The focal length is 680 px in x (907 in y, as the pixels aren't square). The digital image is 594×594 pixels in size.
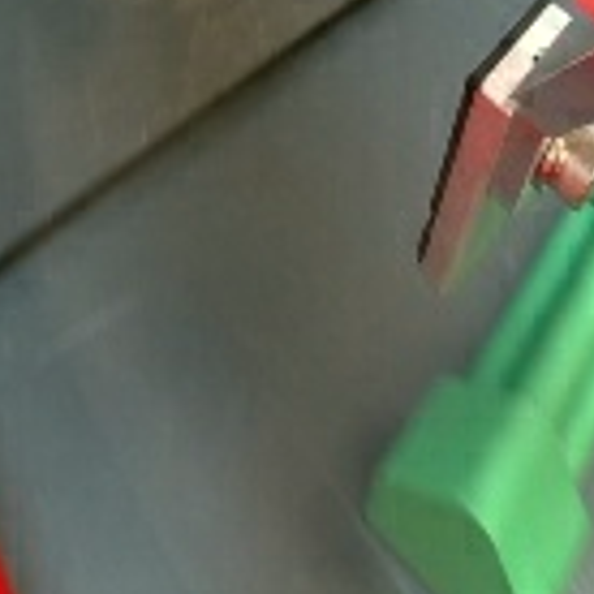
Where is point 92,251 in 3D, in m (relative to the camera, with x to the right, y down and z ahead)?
(-0.061, -0.010, 0.196)

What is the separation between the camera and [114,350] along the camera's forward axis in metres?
0.18

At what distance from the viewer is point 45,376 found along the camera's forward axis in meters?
0.18

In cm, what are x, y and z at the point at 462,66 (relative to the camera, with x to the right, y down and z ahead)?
(5.8, -6.1, 23.8)

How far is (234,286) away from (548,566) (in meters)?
0.10

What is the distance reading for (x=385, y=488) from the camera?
156mm

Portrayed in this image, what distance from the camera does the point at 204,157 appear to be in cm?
21.3

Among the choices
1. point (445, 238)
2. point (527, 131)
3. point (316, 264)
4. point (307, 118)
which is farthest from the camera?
point (307, 118)

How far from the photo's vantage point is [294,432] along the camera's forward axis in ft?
0.59

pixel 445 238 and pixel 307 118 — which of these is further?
pixel 307 118

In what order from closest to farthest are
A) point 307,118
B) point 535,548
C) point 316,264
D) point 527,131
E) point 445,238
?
point 527,131 < point 445,238 < point 535,548 < point 316,264 < point 307,118

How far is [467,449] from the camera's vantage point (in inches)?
5.71

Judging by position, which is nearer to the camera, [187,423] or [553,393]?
[553,393]

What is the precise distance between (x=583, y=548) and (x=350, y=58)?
13.5cm

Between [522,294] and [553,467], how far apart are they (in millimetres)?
50

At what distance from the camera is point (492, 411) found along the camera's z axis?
14.9 cm

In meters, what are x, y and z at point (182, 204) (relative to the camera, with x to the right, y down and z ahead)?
(-0.035, -0.022, 0.206)

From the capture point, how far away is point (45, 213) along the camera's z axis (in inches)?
7.46

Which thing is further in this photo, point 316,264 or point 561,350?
point 316,264

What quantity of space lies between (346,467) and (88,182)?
0.10m

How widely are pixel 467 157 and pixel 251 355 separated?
0.09 meters

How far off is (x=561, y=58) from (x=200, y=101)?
5.30 inches

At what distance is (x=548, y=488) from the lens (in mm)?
145
